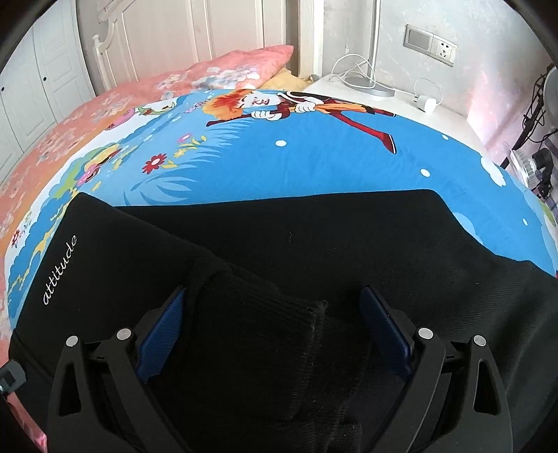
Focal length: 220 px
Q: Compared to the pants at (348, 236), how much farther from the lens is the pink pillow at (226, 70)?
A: Roughly 309mm.
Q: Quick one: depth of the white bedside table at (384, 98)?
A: Roughly 436mm.
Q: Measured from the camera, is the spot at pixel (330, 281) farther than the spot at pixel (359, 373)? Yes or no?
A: Yes.
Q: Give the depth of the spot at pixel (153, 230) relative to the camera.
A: Roughly 111mm.
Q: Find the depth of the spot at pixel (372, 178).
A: Roughly 191mm.
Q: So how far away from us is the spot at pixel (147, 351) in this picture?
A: Roughly 56mm.
